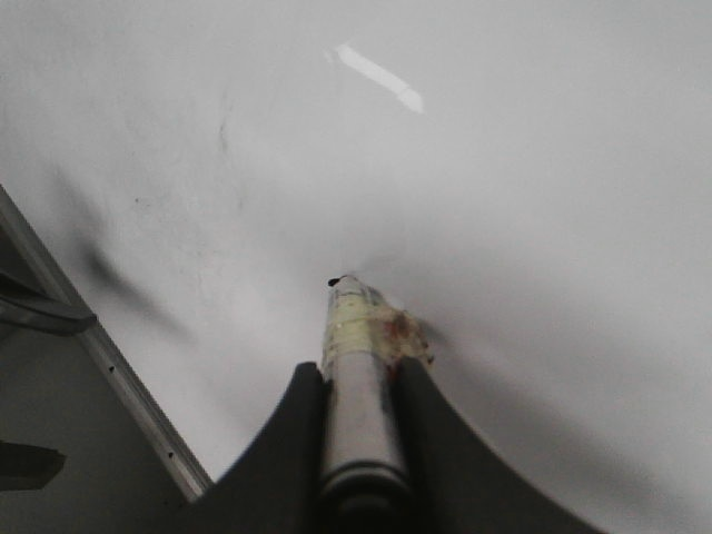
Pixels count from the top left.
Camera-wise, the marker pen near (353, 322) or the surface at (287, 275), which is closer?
the marker pen near (353, 322)
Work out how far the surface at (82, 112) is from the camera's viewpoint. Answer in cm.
30.4 cm
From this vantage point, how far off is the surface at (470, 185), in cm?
18.1 cm
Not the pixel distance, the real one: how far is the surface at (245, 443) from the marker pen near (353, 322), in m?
0.153 m
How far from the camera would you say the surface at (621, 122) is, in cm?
15.6 cm
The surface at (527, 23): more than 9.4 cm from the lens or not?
yes
